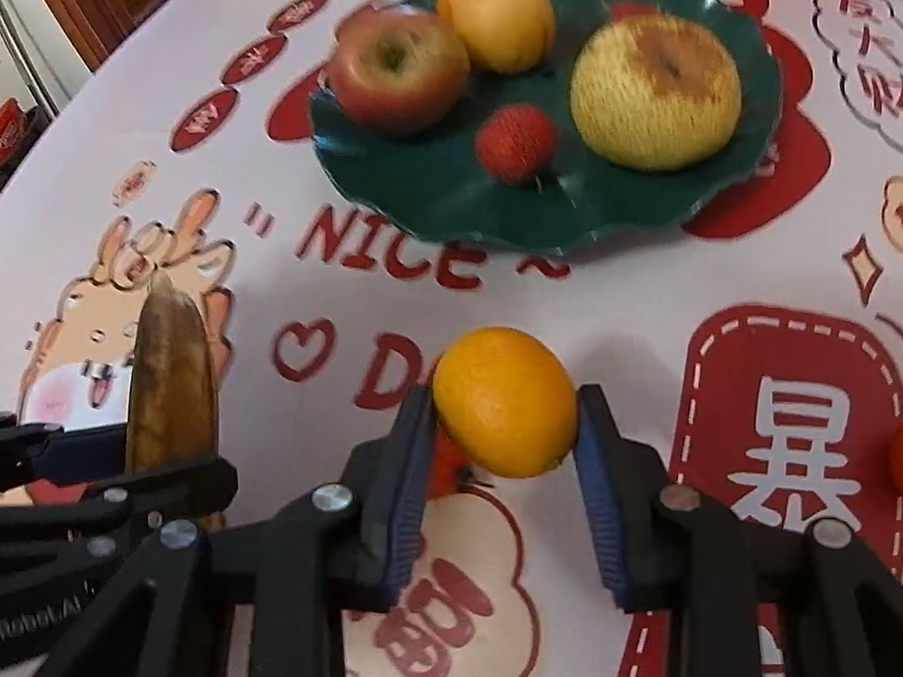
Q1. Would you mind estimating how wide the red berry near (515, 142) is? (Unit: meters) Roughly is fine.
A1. I'd put it at 0.03 m.

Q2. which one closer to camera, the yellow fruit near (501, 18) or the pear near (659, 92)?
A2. Closer: the pear

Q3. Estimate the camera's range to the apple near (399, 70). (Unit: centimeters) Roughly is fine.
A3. The apple near (399, 70) sits about 22 cm away.

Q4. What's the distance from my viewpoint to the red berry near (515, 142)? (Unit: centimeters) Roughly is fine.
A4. I'd say 20 cm.

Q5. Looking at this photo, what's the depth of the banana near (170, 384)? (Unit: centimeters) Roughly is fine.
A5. That's 14 cm.

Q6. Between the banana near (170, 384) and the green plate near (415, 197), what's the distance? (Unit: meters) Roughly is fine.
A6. Best guess: 0.13 m.

